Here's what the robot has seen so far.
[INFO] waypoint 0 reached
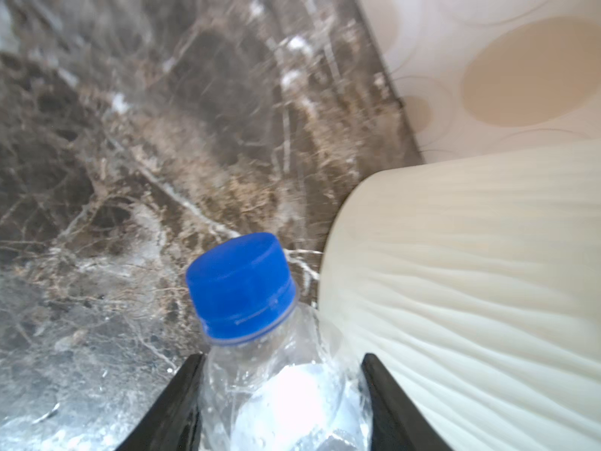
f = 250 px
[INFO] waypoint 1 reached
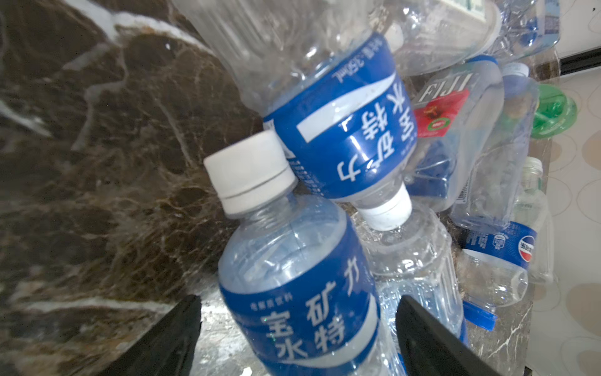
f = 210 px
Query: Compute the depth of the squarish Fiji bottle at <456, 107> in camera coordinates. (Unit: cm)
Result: 13.7
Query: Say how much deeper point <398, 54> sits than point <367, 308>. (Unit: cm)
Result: 3.8
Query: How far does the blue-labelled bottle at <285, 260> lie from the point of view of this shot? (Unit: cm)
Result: 6.9
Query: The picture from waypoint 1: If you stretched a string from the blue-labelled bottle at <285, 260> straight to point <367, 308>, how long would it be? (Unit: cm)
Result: 3.9
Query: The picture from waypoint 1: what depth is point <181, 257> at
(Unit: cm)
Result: 10.2
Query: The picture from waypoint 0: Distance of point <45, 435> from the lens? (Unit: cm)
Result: 10.7
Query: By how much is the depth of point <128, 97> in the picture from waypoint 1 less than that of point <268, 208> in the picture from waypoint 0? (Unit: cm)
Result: 9.2
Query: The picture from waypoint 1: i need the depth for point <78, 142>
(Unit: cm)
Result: 8.1
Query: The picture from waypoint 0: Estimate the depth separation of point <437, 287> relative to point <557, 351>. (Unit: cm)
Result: 3.8
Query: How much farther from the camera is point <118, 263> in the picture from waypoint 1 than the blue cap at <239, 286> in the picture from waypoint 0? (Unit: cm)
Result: 2.4
